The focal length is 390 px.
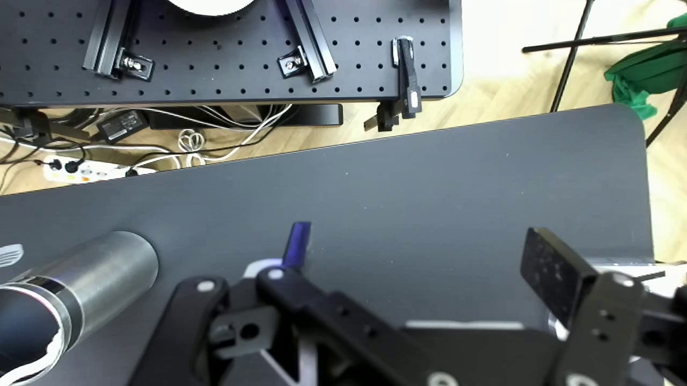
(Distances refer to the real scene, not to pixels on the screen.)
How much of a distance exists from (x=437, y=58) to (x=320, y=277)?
1.133ft

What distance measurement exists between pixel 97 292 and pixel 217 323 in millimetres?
363

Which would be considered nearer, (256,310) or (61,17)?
(256,310)

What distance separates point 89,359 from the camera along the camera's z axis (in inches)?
21.26

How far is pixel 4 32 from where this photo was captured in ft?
1.464

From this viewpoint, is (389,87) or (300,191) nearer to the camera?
(389,87)

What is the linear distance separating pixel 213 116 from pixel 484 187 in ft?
2.970

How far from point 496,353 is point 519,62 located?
1427mm

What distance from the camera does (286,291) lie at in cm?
10.7

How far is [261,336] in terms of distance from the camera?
0.114 metres

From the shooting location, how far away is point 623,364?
0.242 feet

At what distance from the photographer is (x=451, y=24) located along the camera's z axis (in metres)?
0.509

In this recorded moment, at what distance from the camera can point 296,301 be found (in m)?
0.099

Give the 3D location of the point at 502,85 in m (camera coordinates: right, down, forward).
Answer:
(0.525, -0.367, 1.315)

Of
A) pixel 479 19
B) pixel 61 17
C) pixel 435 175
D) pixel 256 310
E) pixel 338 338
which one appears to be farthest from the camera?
pixel 479 19

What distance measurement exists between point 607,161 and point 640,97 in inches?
36.68

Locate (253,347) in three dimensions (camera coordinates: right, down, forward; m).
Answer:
(-0.026, 0.043, 0.112)

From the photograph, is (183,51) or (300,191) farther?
(300,191)

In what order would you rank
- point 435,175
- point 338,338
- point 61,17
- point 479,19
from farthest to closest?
1. point 479,19
2. point 435,175
3. point 61,17
4. point 338,338

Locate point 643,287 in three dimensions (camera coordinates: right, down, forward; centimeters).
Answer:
(8.7, 2.7, 11.5)

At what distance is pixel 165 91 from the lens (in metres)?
0.481

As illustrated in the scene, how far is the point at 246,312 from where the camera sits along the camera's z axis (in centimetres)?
11.1
